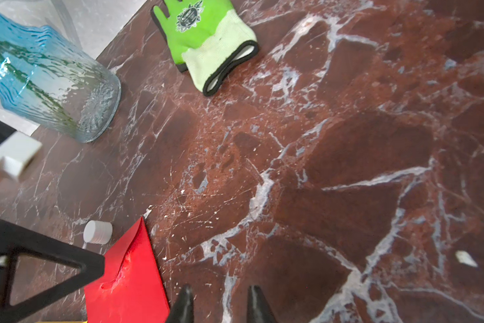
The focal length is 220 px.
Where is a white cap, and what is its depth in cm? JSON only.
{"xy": [97, 232], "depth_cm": 25.5}
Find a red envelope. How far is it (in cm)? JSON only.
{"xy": [126, 298], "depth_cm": 22.0}
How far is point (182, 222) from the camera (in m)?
0.22
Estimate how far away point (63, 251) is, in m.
0.17
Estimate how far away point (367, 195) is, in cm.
14.3
